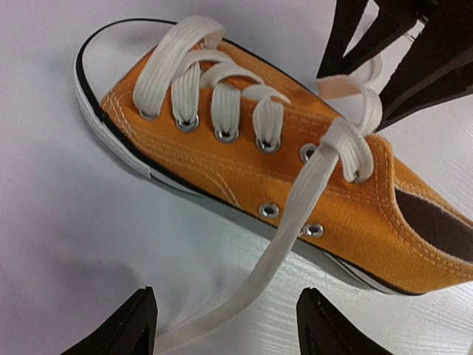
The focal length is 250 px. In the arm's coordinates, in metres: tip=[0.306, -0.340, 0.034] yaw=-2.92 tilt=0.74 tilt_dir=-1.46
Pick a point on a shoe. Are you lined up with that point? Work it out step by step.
Shoe: pixel (229, 132)
Where the gripper would land if lowered vertically: (225, 287)
Gap right in the picture ≈ -0.002 m
Gap up in the picture ≈ 0.066 m
Picture right, in the arm's axes = (cos(yaw), sin(yaw)) = (cos(-2.92), sin(-2.92)) = (-0.976, -0.220)
Picture up, in the arm's axes = (-sin(yaw), cos(yaw)) = (0.220, -0.976)
Move = gap right * picture right + gap up * picture up = -0.002 * (-0.976, -0.220) + 0.066 * (0.220, -0.976) = (0.016, -0.064) m
Target = tip + move = (0.306, -0.340) + (0.016, -0.064) = (0.322, -0.404) m
Length of the move = sqrt(0.016^2 + (-0.064)^2) = 0.066 m
Lined up (within 0.02 m)? 0.066 >= 0.02, so no
